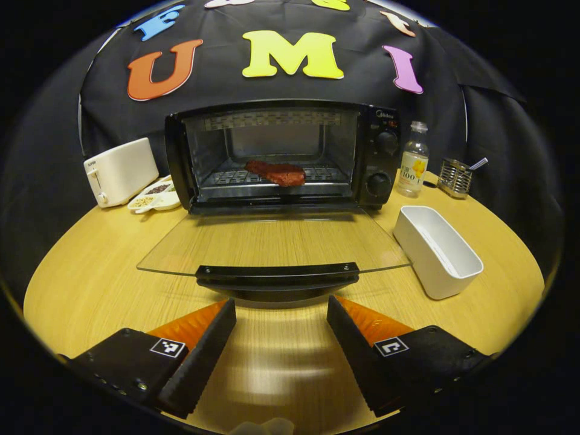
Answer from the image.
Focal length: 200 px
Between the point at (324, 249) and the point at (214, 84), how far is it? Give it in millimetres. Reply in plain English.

My estimate is 618 millimetres.

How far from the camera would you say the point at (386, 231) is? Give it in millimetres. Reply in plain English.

It's about 261 millimetres away.

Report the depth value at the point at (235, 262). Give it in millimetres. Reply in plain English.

Around 214 millimetres.

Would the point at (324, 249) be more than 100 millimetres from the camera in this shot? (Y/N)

Y

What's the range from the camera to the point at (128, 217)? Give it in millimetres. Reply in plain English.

It's about 309 millimetres away.

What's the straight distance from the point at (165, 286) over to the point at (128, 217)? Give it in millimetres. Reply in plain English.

The distance is about 264 millimetres.

